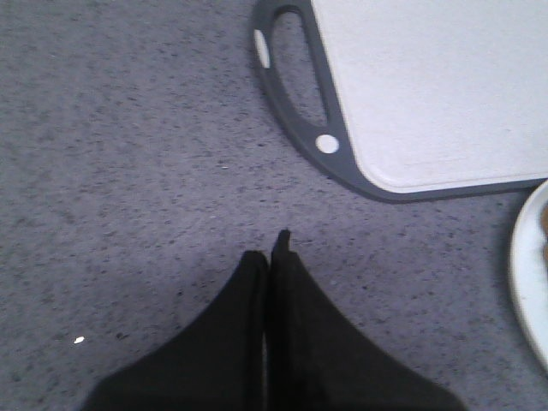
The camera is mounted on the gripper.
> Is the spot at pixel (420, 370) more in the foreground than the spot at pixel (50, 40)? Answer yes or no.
yes
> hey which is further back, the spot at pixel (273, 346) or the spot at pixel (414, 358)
the spot at pixel (414, 358)
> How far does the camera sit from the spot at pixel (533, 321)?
about 0.257 metres
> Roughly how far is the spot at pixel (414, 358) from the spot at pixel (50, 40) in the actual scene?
about 0.347 metres
